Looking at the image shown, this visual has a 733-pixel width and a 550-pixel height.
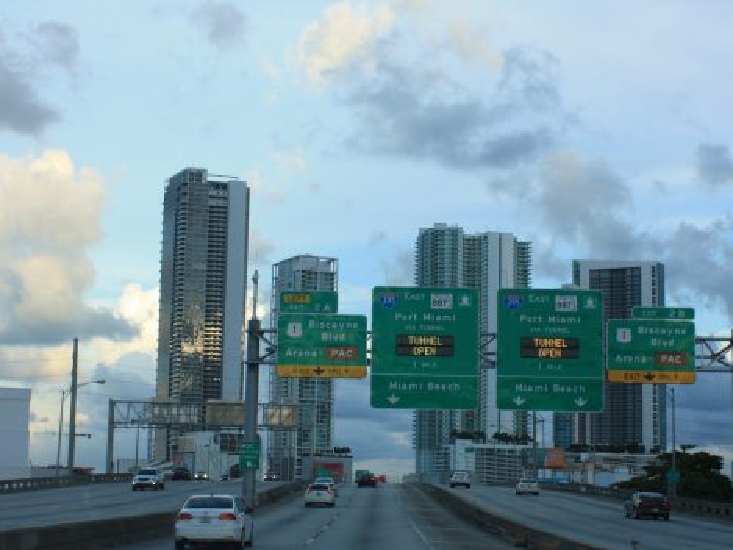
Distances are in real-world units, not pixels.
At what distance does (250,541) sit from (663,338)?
72.5 feet

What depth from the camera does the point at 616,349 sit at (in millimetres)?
47452

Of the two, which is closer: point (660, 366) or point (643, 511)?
point (660, 366)

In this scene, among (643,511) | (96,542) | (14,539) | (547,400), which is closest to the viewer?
(14,539)

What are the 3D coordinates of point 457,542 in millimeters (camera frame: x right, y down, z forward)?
(3014, 8916, 37305)

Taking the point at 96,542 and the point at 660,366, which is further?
the point at 660,366

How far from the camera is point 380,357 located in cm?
4673

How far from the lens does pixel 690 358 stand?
157ft

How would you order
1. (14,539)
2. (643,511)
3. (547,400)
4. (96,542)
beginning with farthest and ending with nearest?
(643,511) > (547,400) > (96,542) > (14,539)

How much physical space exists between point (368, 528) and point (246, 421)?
10191 millimetres

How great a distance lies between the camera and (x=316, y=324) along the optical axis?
157 ft

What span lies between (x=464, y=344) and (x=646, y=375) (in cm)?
799

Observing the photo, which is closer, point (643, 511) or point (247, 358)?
point (247, 358)

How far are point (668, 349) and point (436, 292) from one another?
33.5ft

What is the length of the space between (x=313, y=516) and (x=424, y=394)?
44.9ft

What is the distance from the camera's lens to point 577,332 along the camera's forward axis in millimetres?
46584

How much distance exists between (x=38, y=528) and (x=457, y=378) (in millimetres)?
23344

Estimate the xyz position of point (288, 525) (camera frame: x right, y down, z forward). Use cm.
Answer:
(-329, 1057, 4746)

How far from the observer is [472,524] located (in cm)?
5172

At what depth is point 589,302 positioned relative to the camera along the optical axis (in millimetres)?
46609

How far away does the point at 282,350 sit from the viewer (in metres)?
48.2

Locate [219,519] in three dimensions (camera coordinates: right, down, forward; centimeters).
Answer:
(-397, 662, 3050)

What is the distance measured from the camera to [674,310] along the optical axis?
48.0 metres
